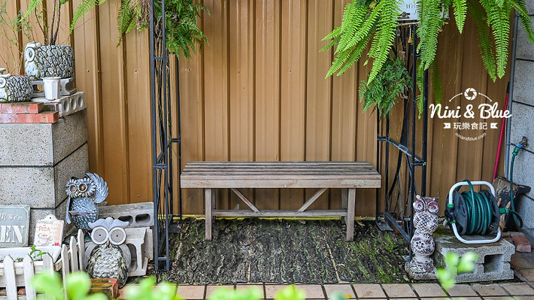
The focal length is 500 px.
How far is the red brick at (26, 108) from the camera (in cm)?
342.4
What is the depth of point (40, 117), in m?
3.44
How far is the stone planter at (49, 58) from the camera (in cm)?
360.9
